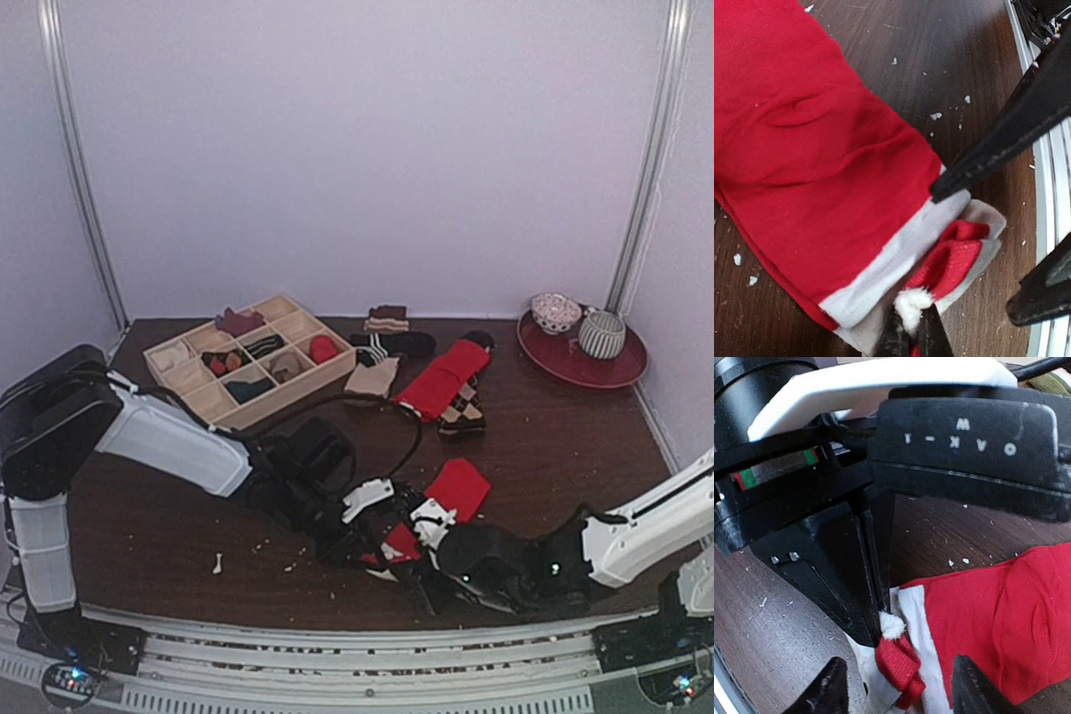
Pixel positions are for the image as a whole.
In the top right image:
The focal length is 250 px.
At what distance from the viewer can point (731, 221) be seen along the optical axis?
0.083 m

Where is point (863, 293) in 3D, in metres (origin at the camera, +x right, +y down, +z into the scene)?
(-0.010, 0.039, 0.080)

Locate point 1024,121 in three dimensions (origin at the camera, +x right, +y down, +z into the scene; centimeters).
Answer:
(3.2, -1.4, 5.4)

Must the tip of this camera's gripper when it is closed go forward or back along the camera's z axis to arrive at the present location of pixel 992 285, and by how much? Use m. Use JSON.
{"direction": "forward", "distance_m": 0.029}

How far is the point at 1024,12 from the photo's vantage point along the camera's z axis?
250 mm

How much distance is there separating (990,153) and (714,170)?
0.092 metres

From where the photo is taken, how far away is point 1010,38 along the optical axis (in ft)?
0.698

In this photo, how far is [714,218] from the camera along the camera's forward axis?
8.0 cm

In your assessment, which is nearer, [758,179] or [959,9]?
[758,179]

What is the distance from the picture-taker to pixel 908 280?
85 millimetres

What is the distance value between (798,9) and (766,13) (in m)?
0.018

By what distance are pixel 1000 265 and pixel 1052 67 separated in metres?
0.112

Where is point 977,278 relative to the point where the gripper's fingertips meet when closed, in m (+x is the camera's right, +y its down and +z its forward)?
(0.036, -0.003, 0.026)

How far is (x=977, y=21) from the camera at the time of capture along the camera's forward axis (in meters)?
0.195

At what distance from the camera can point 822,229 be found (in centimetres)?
8.7

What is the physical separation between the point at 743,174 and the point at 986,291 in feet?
0.416

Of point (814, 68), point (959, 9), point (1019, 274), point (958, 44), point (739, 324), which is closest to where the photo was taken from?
point (739, 324)

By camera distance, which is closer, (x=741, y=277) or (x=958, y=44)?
(x=741, y=277)

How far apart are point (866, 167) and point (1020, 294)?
75mm

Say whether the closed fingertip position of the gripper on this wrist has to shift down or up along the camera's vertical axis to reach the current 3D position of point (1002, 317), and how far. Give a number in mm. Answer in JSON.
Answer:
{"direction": "down", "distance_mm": 24}

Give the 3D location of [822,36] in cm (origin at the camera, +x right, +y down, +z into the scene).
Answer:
(-3.6, -7.1, 11.0)

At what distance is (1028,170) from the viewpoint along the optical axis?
0.159 meters

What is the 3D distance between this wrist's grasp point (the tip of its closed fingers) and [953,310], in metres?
0.028

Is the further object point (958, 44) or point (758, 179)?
point (958, 44)

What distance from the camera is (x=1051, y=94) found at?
4.9 centimetres

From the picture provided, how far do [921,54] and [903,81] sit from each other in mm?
31

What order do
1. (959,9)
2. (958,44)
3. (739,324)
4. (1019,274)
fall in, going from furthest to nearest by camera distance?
(959,9) → (958,44) → (1019,274) → (739,324)
